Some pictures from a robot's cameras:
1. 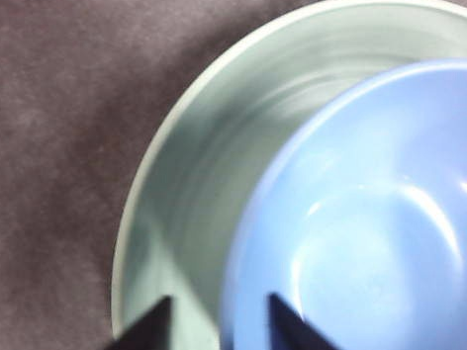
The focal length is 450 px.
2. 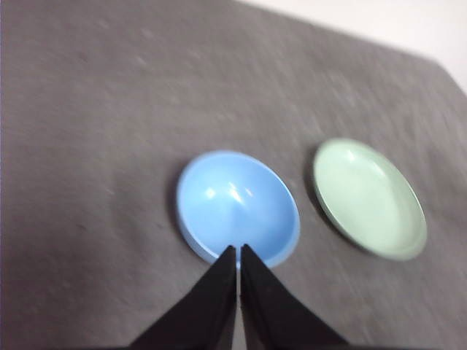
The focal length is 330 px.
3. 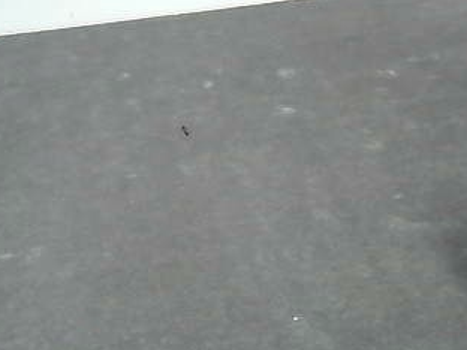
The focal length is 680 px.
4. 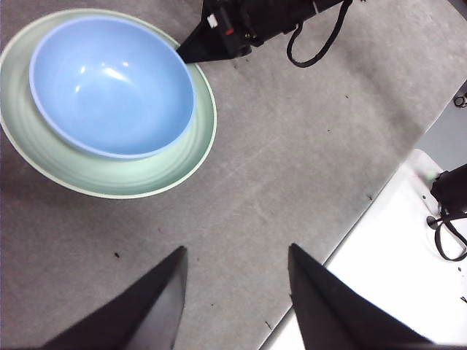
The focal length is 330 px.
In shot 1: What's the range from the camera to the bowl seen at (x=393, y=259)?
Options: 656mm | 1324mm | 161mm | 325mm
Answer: 161mm
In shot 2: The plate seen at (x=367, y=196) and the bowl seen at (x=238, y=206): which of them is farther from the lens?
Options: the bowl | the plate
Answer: the plate
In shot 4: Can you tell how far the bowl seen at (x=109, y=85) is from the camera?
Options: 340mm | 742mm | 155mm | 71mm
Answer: 340mm
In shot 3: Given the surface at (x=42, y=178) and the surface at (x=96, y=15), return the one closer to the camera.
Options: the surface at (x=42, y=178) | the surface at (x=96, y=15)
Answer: the surface at (x=42, y=178)
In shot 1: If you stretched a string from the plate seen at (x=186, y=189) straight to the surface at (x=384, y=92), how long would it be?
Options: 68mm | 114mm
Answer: 68mm
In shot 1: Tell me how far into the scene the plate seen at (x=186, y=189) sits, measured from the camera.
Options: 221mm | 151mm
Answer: 151mm
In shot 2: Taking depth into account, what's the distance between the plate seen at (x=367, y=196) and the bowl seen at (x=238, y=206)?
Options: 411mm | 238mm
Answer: 238mm
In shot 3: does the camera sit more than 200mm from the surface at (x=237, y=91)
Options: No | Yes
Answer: Yes
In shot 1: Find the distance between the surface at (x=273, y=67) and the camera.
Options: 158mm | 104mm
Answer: 158mm
